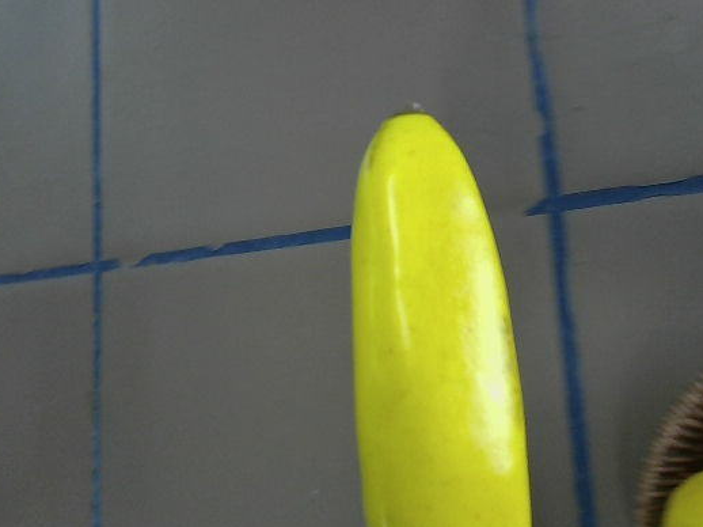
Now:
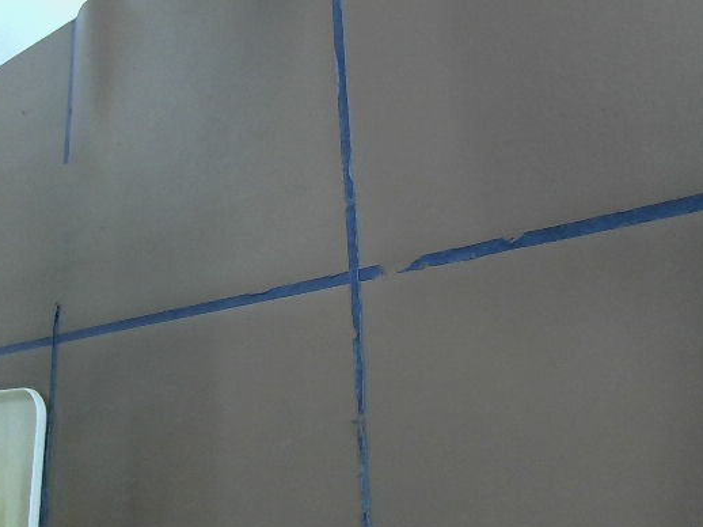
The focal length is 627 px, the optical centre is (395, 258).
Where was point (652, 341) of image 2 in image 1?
[300, 341]
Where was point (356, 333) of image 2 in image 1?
[96, 317]
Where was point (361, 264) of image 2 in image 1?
[103, 256]
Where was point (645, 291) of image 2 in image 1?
[300, 300]
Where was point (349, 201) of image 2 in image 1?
[98, 198]
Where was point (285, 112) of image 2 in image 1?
[52, 106]
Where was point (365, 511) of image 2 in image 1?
[94, 467]
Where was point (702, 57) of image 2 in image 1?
[357, 110]
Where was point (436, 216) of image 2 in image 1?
[162, 220]
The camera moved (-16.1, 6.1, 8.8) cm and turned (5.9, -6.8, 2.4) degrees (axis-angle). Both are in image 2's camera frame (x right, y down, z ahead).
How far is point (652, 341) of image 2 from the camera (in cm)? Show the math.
In image 1: (300, 341)
Lens distortion: small
Without the rotation = (300, 341) rotated by (-5.9, 6.8, -2.4) degrees = (379, 409)
Shift in x = 379 - 652 = -273 px
Pixels from centre = 379 - 395 = -16 px
Depth = (focal length * move right - pixels from centre * move ahead) / shift = (627 * (-16.1) - (-16) * 8.8) / (-273) = (-10094.7 - (-140.8)) / (-273) = -9953.9 / (-273) = 36.5 cm
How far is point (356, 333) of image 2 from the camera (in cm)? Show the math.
In image 1: (96, 317)
Lens distortion: small
Without the rotation = (96, 317) rotated by (-5.9, 6.8, -2.4) degrees = (183, 389)
Shift in x = 183 - 356 = -173 px
Pixels from centre = 183 - 395 = -212 px
Depth = (focal length * move right - pixels from centre * move ahead) / shift = (627 * (-16.1) - (-212) * 8.8) / (-173) = (-10094.7 - (-1865.6)) / (-173) = -8229.1 / (-173) = 47.6 cm
